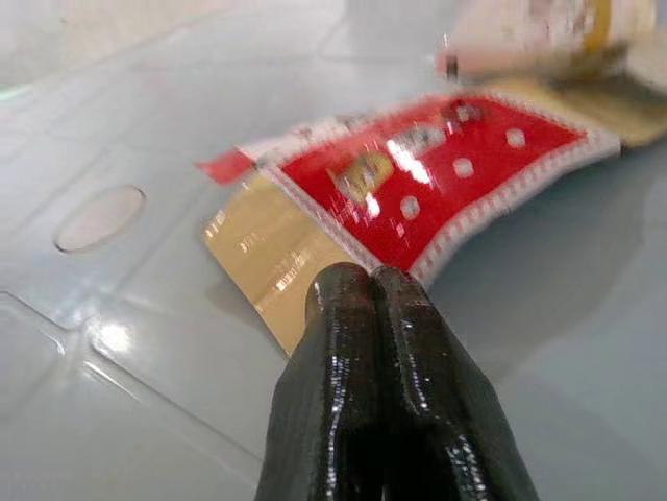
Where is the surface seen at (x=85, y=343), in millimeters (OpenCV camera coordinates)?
(-88, 33, 148)

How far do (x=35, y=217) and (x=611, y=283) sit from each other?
0.274 meters

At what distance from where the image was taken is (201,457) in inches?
4.08

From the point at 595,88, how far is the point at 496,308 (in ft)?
0.350

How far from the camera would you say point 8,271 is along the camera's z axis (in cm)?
20.2

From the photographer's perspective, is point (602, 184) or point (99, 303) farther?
point (99, 303)

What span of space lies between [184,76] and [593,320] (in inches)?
13.78

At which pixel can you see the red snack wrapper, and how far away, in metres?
[416,197], 0.126 metres

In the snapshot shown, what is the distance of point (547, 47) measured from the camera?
0.155 metres

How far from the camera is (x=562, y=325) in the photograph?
101 millimetres

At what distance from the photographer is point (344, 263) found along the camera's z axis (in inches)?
4.03

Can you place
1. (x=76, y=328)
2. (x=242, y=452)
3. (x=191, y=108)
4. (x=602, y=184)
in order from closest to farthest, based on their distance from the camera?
1. (x=242, y=452)
2. (x=602, y=184)
3. (x=76, y=328)
4. (x=191, y=108)

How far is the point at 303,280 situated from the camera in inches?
4.94

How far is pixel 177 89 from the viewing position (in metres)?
0.329

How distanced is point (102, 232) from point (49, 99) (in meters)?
0.339

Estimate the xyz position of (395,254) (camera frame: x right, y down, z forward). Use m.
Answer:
(0.016, 0.001, 0.118)

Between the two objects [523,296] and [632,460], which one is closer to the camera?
[632,460]

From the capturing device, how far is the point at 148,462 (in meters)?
0.107
